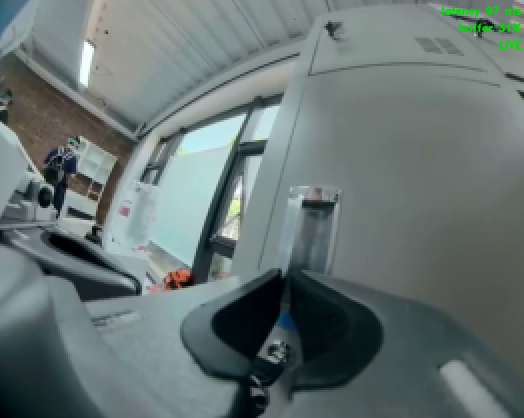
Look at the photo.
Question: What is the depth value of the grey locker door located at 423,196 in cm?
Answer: about 7.2 cm

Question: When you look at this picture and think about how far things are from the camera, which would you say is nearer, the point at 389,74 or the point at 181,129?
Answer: the point at 389,74

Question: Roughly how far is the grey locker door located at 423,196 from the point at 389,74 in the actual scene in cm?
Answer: about 15.4 cm

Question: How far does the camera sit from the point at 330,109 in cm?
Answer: about 13.3 cm

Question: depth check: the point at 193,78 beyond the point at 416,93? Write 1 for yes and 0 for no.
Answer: 1

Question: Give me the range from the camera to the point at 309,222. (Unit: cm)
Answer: about 11.9 cm

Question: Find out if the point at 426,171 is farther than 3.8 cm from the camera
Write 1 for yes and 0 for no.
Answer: 1

